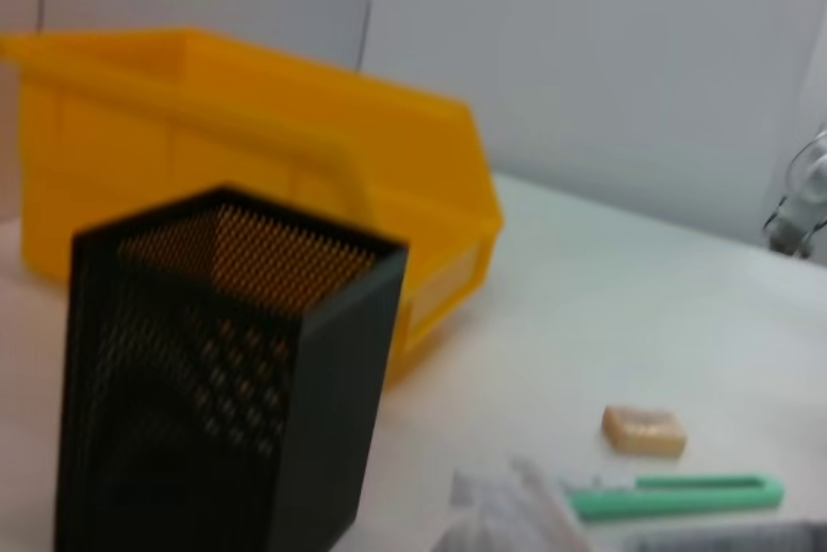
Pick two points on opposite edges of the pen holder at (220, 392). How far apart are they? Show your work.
Real size ≈ 9.7 cm
Edge pixels: (66, 365), (382, 384)
Size in the image = √((382 − 66)² + (384 − 365)²) = 317 px
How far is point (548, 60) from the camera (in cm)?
82.4
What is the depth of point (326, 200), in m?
0.37
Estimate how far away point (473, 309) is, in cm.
52.2
